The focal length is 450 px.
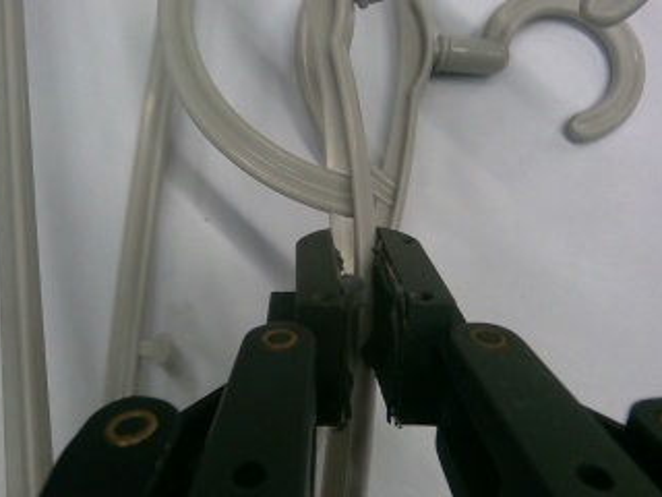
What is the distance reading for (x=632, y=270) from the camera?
16.6 cm

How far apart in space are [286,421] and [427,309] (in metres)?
0.032

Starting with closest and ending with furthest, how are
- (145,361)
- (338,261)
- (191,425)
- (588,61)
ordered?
(191,425), (338,261), (145,361), (588,61)

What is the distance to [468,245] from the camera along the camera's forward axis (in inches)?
6.54

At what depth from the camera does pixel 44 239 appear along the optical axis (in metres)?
0.163

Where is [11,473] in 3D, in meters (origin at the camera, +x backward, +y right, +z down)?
(-0.144, -0.107, 0.075)

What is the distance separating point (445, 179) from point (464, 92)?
3.6 cm

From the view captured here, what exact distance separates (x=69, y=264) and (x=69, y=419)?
2.16 inches

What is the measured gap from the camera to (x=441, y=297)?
80 mm

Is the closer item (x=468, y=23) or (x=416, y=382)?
(x=416, y=382)

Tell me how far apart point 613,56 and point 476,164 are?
0.224 feet

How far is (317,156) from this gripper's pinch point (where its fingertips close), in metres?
0.071

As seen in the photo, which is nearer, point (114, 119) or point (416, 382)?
point (416, 382)

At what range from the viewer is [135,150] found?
16.9cm

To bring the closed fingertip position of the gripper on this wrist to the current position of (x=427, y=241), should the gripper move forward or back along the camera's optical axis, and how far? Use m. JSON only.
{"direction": "forward", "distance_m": 0.053}

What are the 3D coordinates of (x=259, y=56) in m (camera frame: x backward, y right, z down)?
(-0.177, -0.028, -0.076)

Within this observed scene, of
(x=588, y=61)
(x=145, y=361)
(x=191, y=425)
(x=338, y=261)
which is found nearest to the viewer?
(x=191, y=425)

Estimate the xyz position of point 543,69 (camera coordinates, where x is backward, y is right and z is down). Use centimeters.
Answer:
(-17.9, 8.3, -7.0)

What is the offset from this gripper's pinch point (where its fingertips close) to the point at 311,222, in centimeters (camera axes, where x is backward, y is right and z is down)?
(-5.4, -1.1, -1.8)

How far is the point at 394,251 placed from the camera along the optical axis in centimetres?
9.3

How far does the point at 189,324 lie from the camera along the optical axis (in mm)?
158

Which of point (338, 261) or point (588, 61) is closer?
point (338, 261)

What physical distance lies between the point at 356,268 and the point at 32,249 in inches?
5.25

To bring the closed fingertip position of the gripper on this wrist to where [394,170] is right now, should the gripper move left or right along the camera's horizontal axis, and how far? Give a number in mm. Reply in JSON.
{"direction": "right", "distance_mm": 19}

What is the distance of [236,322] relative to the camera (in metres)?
0.159

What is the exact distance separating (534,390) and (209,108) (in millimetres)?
79

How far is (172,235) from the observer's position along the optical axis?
0.164m
